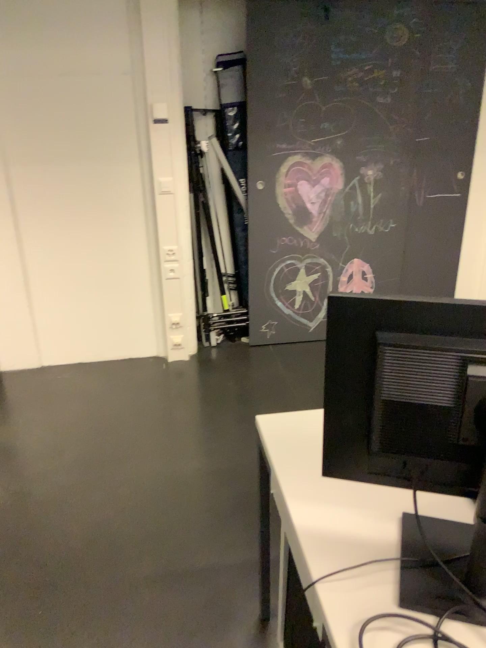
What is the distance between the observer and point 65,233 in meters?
3.12

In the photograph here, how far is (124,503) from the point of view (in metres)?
2.19

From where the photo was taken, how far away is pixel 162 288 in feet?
10.7

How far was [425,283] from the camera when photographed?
366 centimetres

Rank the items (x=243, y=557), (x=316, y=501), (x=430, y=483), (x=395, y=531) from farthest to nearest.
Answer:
(x=243, y=557) > (x=316, y=501) > (x=395, y=531) > (x=430, y=483)

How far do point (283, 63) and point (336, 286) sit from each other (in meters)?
1.36

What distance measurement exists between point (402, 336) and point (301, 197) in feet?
8.41

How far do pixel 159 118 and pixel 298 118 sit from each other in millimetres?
805

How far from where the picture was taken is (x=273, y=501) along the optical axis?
1.24 meters

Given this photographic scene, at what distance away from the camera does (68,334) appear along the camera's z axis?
335cm

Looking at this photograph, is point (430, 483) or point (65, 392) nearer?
point (430, 483)

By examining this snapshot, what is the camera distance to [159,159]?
9.85 feet

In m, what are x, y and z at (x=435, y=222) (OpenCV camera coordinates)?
(1.26, -0.61, 3.51)

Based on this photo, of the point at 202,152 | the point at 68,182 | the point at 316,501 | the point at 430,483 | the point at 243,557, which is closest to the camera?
the point at 430,483

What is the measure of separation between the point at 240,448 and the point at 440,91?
2.39 metres

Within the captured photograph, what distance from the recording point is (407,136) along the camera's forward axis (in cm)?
326

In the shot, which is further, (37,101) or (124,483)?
(37,101)

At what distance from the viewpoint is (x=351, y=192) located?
332 centimetres

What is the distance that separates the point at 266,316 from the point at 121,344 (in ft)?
3.13

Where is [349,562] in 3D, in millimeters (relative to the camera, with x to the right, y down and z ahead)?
(194, 443, 973)

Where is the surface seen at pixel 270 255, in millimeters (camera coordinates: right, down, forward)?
(183, -388, 3406)

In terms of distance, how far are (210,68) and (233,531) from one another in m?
2.59

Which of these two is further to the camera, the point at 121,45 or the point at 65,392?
the point at 65,392
